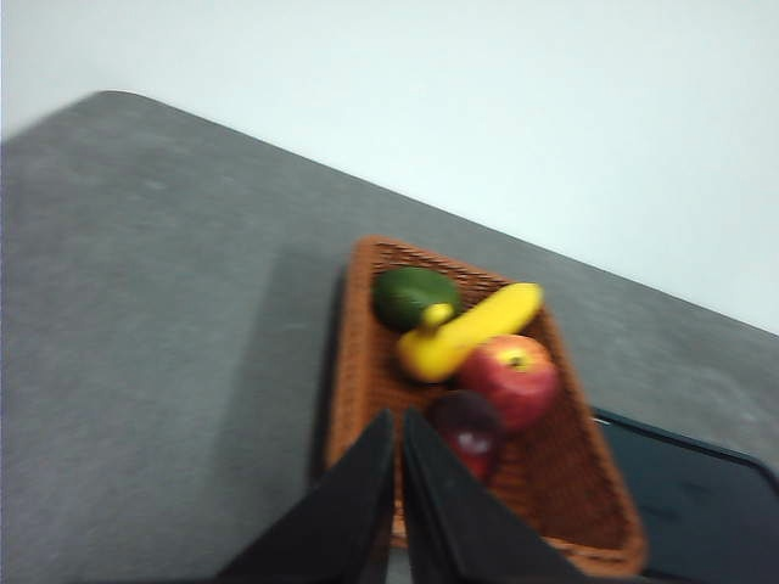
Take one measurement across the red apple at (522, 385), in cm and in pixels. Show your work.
True size ≈ 6.4 cm
Edge pixels: (479, 347), (548, 408)
Size in pixels = √((548 − 479)² + (408 − 347)²) = 92 px
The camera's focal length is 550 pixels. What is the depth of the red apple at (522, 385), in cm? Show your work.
Depth = focal length × true size ÷ size in pixels = 550 × 6.4 ÷ 92 = 38.3 cm
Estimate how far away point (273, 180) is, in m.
0.66
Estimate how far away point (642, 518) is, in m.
0.43
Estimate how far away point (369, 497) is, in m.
0.09
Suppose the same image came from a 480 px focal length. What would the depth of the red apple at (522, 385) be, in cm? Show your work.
Depth = focal length × true size ÷ size in pixels = 480 × 6.4 ÷ 92 = 33.4 cm
